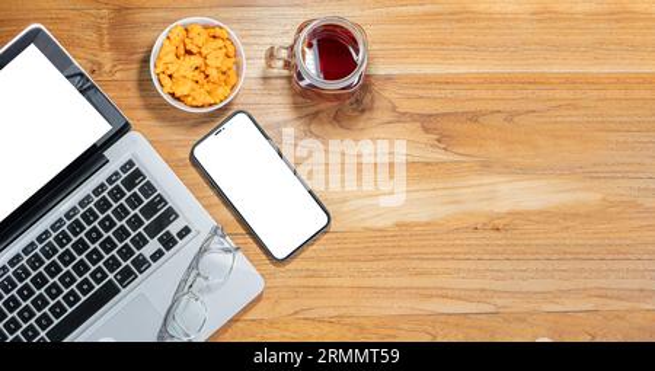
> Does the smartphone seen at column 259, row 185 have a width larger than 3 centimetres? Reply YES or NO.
YES
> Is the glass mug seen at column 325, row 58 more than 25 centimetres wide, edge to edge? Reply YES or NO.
NO
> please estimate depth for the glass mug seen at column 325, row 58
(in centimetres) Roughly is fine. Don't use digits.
one hundred thirty-three centimetres
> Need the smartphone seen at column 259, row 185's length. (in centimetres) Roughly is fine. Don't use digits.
fifteen centimetres
